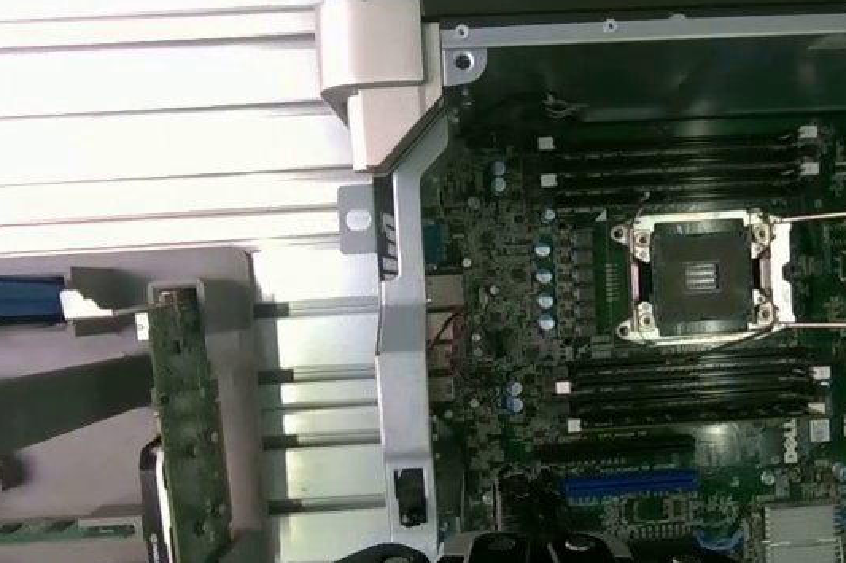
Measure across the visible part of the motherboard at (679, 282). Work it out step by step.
Real size ≈ 24.0 cm
Endpoints: (676, 123), (685, 537)
Apparent size = √((685 − 676)² + (537 − 123)²) = 414 px
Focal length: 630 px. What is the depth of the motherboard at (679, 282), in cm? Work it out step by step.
Depth = focal length × real size ÷ apparent size = 630 × 24.0 ÷ 414 = 36.5 cm
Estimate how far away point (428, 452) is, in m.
0.21
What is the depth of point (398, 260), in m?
0.22
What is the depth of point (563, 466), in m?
0.36
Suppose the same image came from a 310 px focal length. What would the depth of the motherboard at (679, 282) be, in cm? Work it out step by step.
Depth = focal length × real size ÷ apparent size = 310 × 24.0 ÷ 414 = 18.0 cm
